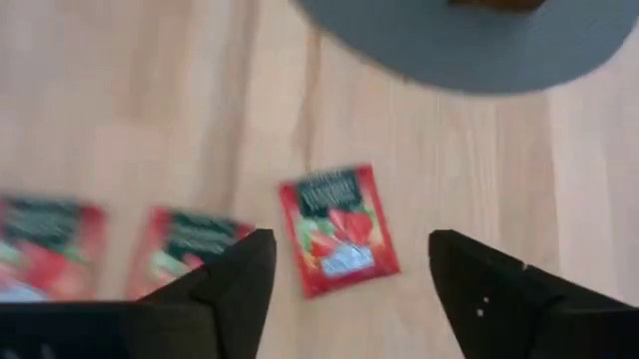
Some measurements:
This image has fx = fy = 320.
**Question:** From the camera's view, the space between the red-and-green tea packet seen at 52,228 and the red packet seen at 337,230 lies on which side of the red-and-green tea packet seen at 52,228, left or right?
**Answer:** right

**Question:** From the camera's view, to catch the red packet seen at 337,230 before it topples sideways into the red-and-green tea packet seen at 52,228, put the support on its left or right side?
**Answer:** left

